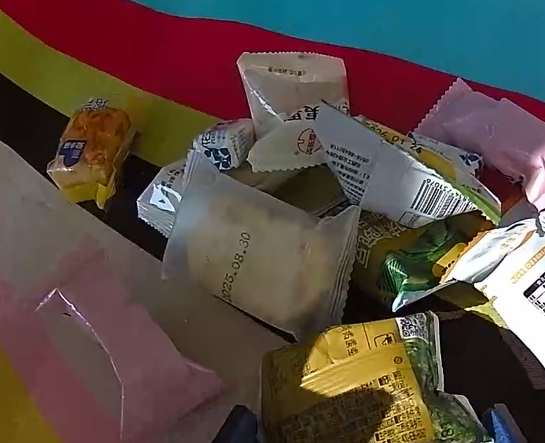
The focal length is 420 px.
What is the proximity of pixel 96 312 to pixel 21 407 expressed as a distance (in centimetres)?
6.5

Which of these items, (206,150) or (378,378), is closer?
(378,378)

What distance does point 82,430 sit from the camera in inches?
4.99

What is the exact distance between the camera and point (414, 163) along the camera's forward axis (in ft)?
0.356

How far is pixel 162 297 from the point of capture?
0.165 m

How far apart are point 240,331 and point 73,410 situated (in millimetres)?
73

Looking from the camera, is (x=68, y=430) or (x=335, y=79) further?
(x=335, y=79)

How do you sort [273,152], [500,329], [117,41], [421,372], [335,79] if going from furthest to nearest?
[117,41], [335,79], [273,152], [500,329], [421,372]

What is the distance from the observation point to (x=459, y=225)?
0.140 meters

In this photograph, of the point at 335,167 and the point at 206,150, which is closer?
the point at 335,167

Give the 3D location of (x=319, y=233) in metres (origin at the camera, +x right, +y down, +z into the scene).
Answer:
(0.014, 0.004, 0.125)

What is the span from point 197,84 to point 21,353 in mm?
182

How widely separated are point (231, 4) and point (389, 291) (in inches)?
9.26

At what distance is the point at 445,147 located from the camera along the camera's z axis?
16.2 cm

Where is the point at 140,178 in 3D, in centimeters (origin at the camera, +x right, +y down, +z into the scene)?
(-7.6, -2.7, 23.1)

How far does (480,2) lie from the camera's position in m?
0.173

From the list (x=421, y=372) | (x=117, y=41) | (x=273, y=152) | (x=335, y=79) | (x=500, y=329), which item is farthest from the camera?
(x=117, y=41)

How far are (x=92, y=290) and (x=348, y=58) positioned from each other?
169mm

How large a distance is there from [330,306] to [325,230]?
23 millimetres

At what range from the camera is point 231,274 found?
0.452 feet

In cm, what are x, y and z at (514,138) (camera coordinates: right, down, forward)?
(8.6, -3.5, 13.4)

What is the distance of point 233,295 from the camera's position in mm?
138

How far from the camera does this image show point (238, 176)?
6.81 inches
